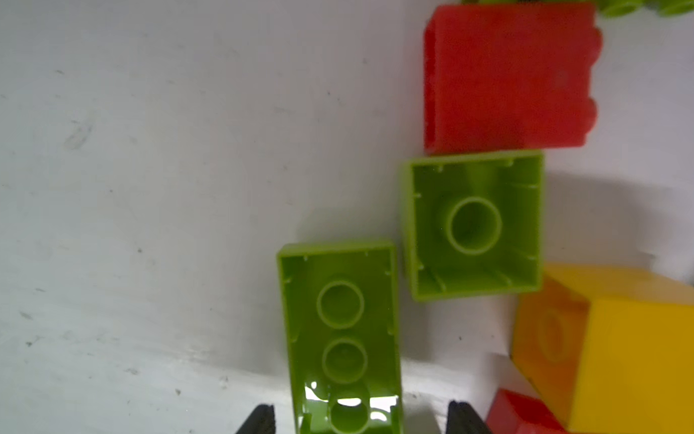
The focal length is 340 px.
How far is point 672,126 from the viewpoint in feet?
0.316

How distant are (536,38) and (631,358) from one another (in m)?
0.073

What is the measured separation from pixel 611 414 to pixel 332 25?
0.116 meters

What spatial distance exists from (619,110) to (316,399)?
0.118 metres

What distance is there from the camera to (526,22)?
8.0 cm

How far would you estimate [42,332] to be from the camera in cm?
11.0

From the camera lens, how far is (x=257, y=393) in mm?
111

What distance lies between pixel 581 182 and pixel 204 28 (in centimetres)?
11.6

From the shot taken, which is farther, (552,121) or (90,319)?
(90,319)

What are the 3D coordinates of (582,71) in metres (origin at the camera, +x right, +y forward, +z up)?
(0.058, 0.081, 0.033)

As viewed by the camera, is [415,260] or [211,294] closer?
[415,260]

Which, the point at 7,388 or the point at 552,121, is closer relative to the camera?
the point at 552,121

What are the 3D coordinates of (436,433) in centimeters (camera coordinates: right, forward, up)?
(3.1, 11.1, -6.9)

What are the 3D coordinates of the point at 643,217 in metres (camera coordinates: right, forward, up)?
(0.092, 0.100, 0.000)

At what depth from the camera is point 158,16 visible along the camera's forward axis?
0.316ft

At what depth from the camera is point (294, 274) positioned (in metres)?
0.091

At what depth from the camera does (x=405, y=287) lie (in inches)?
4.10

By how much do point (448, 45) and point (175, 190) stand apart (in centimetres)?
8.3

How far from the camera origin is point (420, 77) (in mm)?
96

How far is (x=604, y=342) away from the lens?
0.240 feet

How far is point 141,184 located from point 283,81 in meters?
0.050
